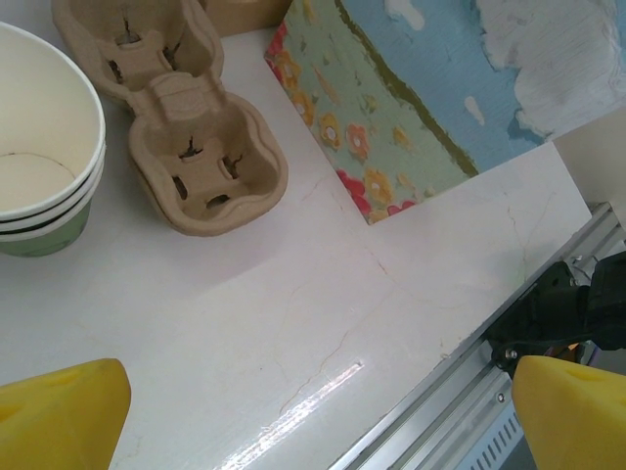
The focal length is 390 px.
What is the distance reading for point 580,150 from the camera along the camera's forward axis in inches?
26.13

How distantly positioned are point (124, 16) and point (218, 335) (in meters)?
0.26

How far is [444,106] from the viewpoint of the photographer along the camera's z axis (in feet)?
0.84

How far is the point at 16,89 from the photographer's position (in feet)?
0.63

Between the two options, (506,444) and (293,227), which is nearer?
(293,227)

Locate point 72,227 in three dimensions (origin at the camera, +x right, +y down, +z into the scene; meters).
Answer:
(-0.139, -0.004, 0.219)

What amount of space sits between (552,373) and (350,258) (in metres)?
0.31

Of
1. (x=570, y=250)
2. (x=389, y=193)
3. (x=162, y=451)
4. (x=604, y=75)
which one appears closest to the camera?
(x=604, y=75)

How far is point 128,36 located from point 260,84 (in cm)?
12.4

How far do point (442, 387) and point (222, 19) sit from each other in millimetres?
422

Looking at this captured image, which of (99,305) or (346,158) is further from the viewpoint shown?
(346,158)

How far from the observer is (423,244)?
1.424 ft

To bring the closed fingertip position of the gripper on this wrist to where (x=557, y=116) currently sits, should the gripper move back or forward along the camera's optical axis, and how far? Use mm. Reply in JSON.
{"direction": "forward", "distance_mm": 116}

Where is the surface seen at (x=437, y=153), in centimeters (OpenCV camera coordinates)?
(9.0, -5.9, 27.8)

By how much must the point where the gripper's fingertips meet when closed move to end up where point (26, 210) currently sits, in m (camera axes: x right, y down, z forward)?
(-0.114, -0.044, 0.056)

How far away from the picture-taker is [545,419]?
0.268ft

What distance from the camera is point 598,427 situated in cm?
6.7

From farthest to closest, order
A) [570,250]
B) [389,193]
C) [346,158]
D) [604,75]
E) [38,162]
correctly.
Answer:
[570,250] → [346,158] → [389,193] → [38,162] → [604,75]

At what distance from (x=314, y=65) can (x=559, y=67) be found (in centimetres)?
20.5

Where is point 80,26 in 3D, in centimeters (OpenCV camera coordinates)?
(-16.3, -14.5, 26.5)

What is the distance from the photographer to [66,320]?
0.26 m

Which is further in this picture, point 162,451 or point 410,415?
point 410,415

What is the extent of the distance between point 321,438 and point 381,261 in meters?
0.18

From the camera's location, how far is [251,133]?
30.4 cm

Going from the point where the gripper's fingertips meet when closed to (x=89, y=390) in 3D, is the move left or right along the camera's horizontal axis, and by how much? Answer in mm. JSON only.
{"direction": "left", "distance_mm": 49}

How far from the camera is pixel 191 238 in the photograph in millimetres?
318

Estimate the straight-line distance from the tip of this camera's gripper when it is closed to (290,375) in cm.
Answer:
25.0
